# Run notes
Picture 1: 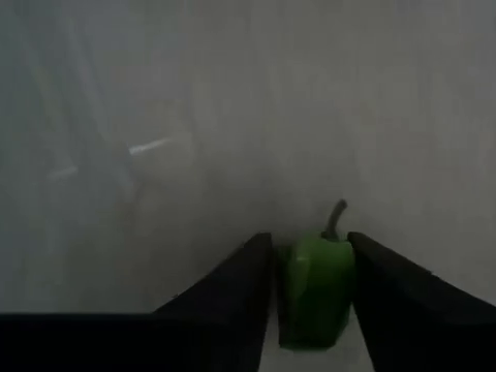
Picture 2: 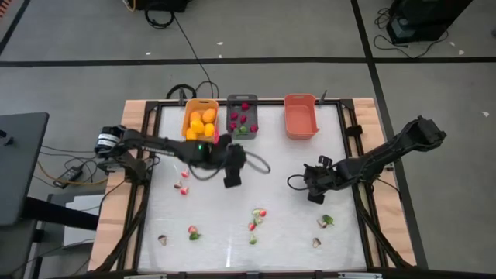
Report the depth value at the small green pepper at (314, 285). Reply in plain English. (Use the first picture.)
Somewhere near 0.089 meters.
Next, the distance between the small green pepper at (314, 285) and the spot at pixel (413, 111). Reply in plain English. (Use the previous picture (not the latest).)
It comes to 0.061 meters.
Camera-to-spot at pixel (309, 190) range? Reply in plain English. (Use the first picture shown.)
I'd estimate 0.098 meters.
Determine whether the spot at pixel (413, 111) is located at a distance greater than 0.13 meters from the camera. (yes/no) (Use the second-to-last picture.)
no
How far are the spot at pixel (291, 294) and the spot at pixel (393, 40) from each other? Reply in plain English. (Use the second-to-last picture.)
Estimated: 0.084 meters.
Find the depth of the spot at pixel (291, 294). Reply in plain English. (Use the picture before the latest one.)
0.092 meters or so.
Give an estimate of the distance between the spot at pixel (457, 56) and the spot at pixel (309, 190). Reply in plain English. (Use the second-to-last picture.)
I'd say 0.067 meters.
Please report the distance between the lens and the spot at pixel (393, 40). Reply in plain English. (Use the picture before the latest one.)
That's 0.101 meters.
